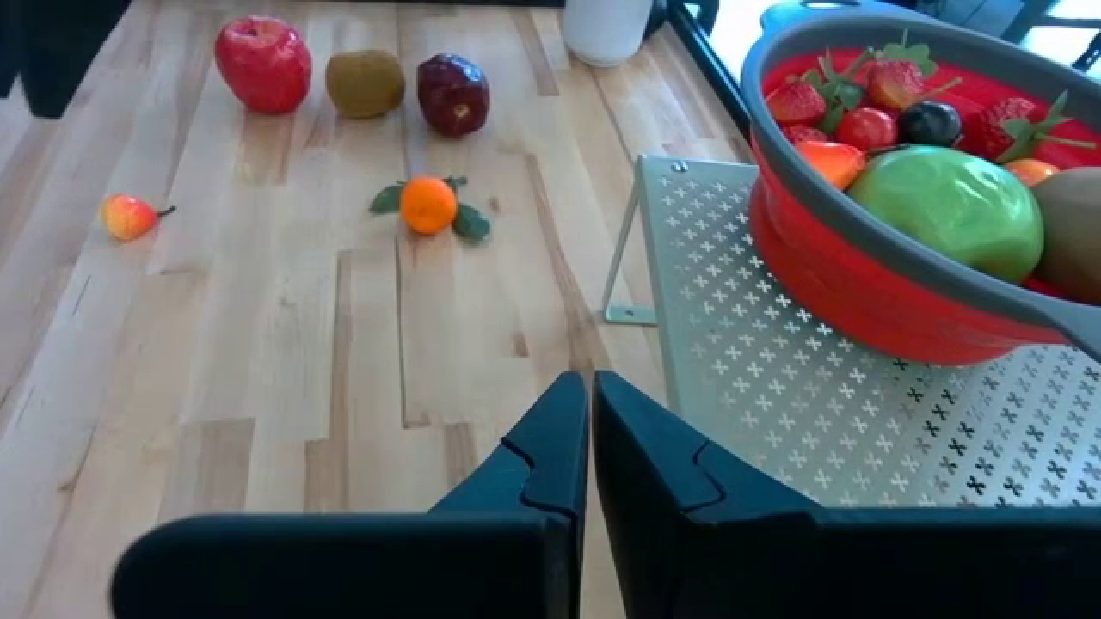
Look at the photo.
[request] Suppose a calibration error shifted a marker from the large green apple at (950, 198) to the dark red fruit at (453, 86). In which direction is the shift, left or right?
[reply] left
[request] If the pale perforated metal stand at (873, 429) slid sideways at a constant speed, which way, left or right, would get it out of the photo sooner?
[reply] right
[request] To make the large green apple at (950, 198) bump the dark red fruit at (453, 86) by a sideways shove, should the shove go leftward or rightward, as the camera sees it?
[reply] leftward
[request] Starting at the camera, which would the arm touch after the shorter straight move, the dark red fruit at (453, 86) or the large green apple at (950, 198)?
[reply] the large green apple
